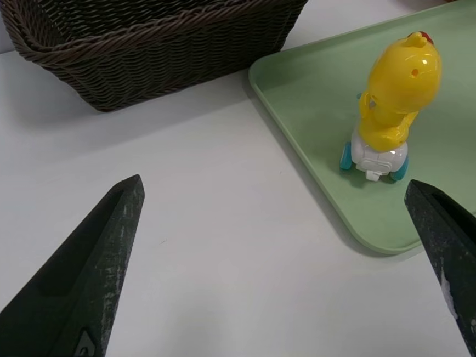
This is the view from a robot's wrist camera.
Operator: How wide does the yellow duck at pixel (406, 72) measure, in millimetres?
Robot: ~46 mm
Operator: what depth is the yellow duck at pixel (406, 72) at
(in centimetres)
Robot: ~24.1 cm
